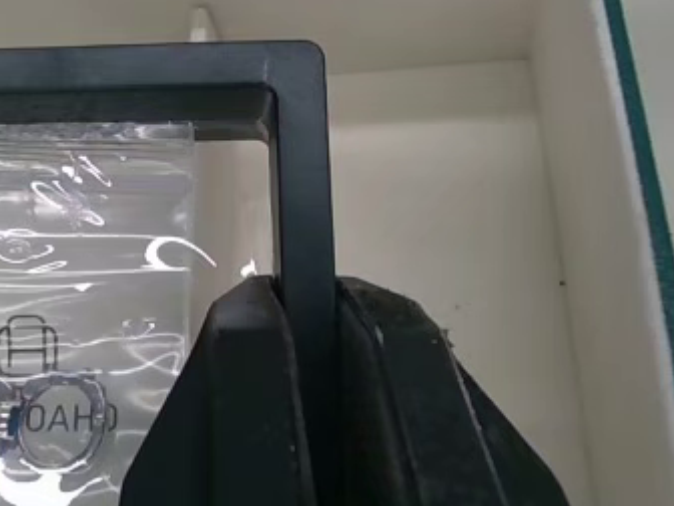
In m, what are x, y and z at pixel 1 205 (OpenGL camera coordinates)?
(-0.045, 0.006, -0.101)

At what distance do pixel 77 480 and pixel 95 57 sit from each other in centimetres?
5.3

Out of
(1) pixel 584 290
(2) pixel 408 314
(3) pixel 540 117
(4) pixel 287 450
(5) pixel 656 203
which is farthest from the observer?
(3) pixel 540 117

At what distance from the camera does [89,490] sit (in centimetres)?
9.4

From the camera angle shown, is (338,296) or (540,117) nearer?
(338,296)

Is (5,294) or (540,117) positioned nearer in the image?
(5,294)

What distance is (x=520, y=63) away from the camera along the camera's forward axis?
20.5 centimetres

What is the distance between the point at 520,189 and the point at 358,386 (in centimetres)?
12.2

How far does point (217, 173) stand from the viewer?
0.345 feet

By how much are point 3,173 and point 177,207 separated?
25mm

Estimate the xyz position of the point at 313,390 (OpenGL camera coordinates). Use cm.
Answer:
(-0.3, -1.5, -9.0)

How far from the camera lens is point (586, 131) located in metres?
0.154

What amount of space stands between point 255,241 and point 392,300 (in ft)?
0.077

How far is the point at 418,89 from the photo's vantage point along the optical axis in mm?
205

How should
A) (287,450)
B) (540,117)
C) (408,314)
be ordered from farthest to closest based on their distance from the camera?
(540,117), (408,314), (287,450)

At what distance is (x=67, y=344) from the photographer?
97 millimetres

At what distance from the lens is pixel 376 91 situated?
20.6 cm

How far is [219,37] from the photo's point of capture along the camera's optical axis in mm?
192

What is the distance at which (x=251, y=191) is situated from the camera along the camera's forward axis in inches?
4.14

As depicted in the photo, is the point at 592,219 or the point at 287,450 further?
the point at 592,219

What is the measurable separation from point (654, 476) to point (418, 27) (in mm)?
114

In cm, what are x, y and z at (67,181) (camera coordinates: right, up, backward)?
(-3.6, 1.0, -10.2)

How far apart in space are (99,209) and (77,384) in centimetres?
2.3
